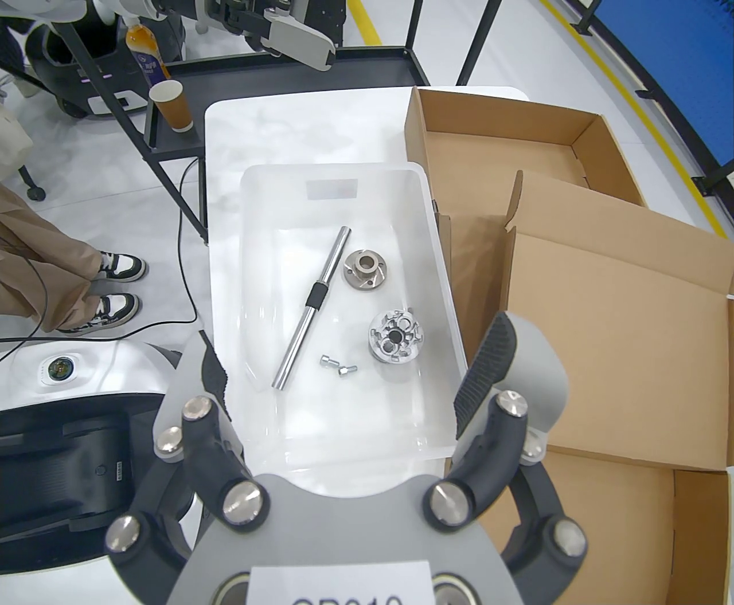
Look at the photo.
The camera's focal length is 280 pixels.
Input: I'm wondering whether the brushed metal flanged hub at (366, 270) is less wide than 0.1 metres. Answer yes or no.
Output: yes
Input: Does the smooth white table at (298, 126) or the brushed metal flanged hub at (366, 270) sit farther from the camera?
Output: smooth white table
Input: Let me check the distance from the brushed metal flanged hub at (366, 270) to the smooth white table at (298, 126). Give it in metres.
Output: 0.299
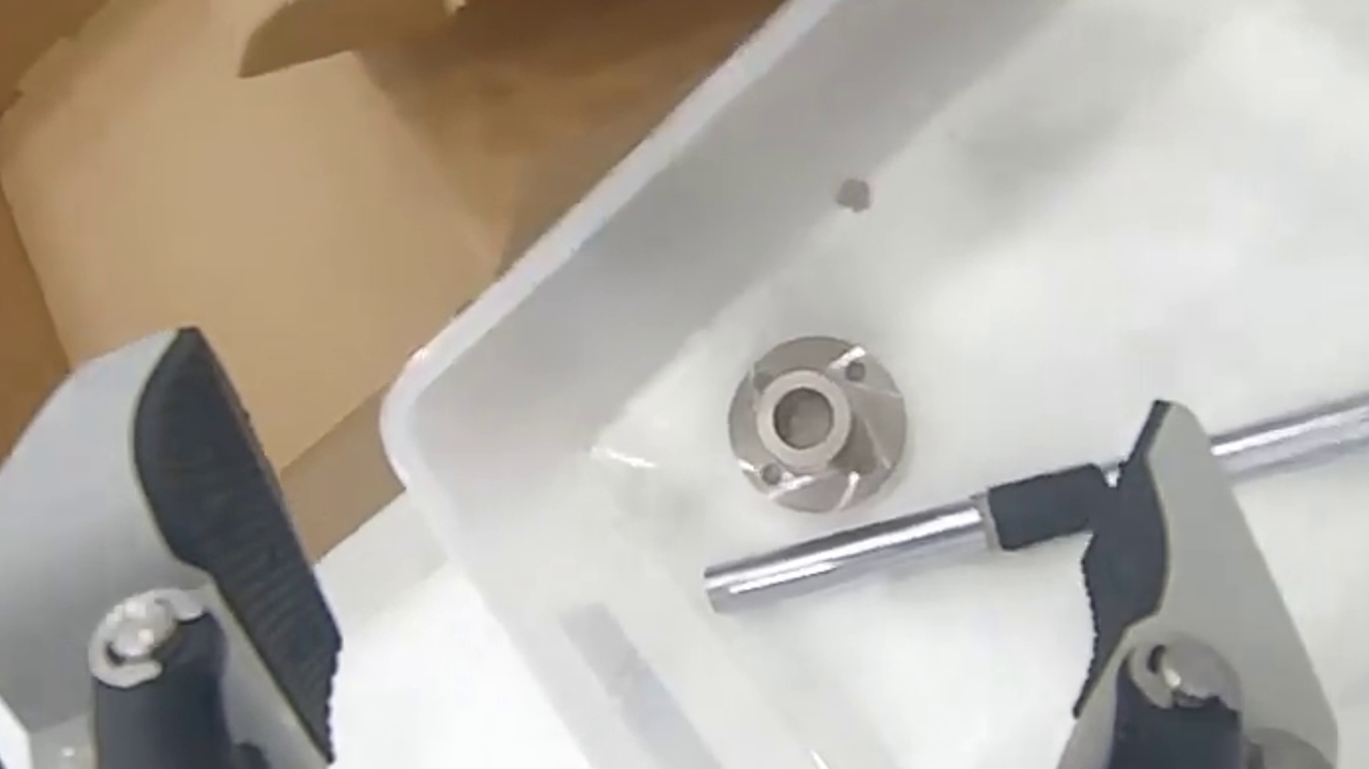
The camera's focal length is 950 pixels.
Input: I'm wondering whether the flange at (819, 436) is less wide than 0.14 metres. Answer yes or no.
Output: yes
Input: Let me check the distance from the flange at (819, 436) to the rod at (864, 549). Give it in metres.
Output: 0.037
